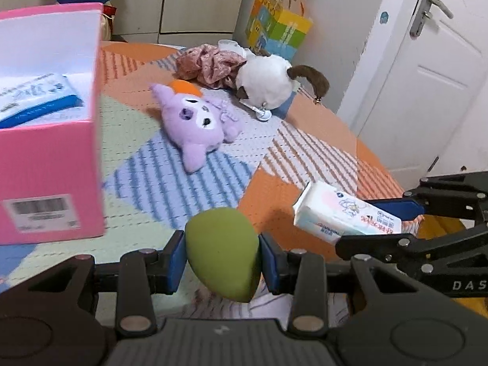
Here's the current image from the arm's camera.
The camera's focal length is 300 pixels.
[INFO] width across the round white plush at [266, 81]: 7.1 centimeters.
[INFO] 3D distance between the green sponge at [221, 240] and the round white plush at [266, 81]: 26.5 centimeters.
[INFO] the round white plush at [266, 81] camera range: 35.2 centimeters.
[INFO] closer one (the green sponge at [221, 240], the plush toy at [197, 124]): The green sponge.
